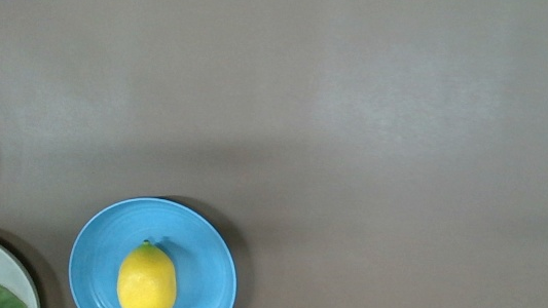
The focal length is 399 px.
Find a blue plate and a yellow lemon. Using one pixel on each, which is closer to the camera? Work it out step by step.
Blue plate: pixel (206, 258), depth ≈ 48.1 cm
Yellow lemon: pixel (147, 281), depth ≈ 43.1 cm
Comparison: 43.1 < 48.1
Closer: yellow lemon
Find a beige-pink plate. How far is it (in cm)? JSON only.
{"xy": [7, 264], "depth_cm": 47.8}
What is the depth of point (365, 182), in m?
0.471
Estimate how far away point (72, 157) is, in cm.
46.9
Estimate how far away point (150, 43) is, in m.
0.445
